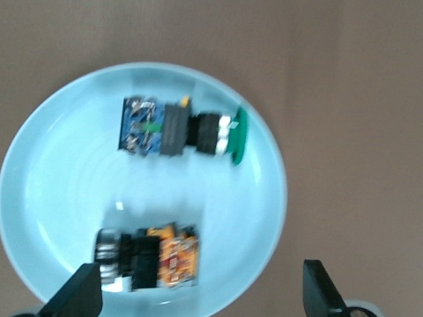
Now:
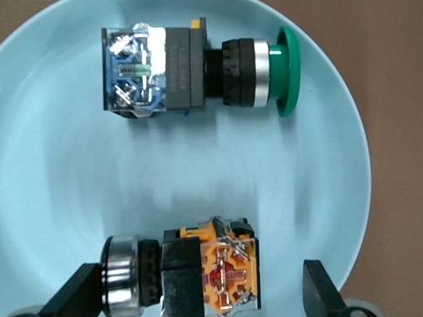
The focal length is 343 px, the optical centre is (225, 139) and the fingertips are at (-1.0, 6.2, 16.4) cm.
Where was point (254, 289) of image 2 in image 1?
[194, 272]
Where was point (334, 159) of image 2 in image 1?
[263, 195]
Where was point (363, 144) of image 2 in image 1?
[283, 188]
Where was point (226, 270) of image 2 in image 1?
[177, 259]
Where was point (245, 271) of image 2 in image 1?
[190, 260]
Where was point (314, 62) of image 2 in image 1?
[256, 134]
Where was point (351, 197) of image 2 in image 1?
[270, 220]
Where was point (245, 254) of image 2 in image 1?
[191, 249]
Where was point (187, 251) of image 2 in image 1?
[151, 244]
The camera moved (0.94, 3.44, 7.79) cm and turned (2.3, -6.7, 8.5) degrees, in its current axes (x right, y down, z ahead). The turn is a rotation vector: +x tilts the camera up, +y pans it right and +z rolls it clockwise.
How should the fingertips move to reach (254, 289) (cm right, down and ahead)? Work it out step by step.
Same point in image 1: (194, 272)
Lens distortion: small
Without the rotation = (194, 272) rotated by (-2.3, 6.7, -8.5) degrees = (255, 288)
Disparity in x = 255 - 254 = 1 px, too small to triangulate
Estimated depth ~ 14.7 cm
Right of the camera = (x - centre x) * depth / focal length = (254 - 225) * 14.7 / 343 = 1.2 cm
Down from the camera = (y - centre y) * depth / focal length = (289 - 139) * 14.7 / 343 = 6.4 cm
Offset = (right, down, depth) - fingertips = (1.2, 6.4, 14.7) - (-1.0, 6.2, 16.4) = (2.2, 0.2, -1.7) cm
Between the fingers? maybe
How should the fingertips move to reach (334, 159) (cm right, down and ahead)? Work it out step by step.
Same point in image 1: (263, 195)
Lens distortion: small
Without the rotation = (263, 195) rotated by (-2.3, 6.7, -8.5) degrees = (314, 201)
Disparity in y = 201 - 159 = 42 px
Pixels from centre = 201 - 139 = 62 px
Depth = (focal length * move down - pixels from centre * move ahead) / disparity = (343 * 3.44 - 62 * 7.79) / 42 = (1179.92 - 482.98) / 42 = 696.94 / 42 = 16.6 cm
Right of the camera = (x - centre x) * depth / focal length = (334 - 225) * 16.6 / 343 = 5.3 cm
Down from the camera = (y - centre y) * depth / focal length = (159 - 139) * 16.6 / 343 = 1.0 cm
Offset = (right, down, depth) - fingertips = (5.3, 1.0, 16.6) - (-1.0, 6.2, 16.4) = (6.3, -5.2, 0.2) cm
Between the fingers? no
